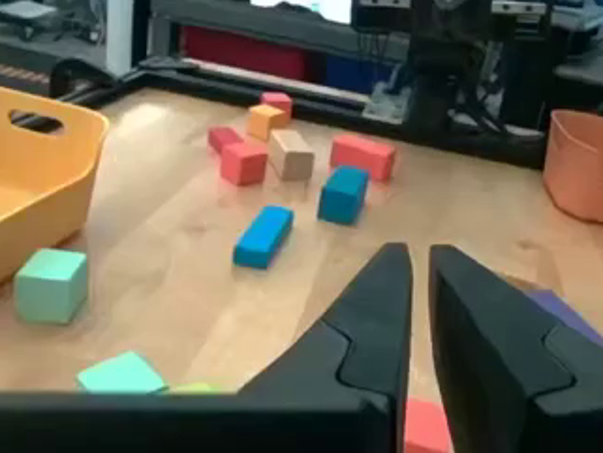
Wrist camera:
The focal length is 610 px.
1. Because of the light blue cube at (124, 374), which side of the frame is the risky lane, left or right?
left
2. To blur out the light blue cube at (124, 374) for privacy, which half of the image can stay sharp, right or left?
right
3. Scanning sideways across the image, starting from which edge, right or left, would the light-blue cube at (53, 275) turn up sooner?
left
